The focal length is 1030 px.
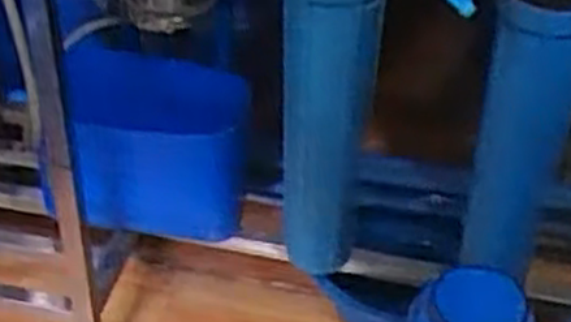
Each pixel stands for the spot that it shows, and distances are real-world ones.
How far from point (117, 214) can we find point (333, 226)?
0.34 metres

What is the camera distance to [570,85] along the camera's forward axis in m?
1.20

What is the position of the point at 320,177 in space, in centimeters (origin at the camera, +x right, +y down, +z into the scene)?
(4.9, 2.4, 144.8)

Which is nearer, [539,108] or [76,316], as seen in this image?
[539,108]

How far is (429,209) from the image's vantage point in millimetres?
1750

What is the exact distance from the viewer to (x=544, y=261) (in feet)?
5.79

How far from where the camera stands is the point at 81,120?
1538 millimetres

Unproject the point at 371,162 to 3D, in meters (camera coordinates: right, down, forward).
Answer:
(0.149, 0.002, 1.793)

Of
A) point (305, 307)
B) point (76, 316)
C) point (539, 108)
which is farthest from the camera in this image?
point (305, 307)

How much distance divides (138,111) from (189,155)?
101mm

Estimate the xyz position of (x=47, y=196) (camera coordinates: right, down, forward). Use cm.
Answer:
(-40.6, 6.0, 176.5)

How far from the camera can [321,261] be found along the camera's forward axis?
60.37 inches

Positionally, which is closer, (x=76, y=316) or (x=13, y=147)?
(x=76, y=316)

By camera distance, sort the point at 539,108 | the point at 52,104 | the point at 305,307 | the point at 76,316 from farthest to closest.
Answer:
1. the point at 305,307
2. the point at 76,316
3. the point at 52,104
4. the point at 539,108

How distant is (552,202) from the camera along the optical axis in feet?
5.32

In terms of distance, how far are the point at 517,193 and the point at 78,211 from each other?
67.6 centimetres

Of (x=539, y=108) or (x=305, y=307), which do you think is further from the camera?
(x=305, y=307)

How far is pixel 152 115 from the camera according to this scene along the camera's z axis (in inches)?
60.31

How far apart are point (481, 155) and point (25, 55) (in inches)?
23.94

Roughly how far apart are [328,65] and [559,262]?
693mm

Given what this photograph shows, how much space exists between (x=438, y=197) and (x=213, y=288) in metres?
0.42

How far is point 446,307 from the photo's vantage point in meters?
1.26

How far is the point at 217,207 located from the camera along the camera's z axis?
1.60 meters
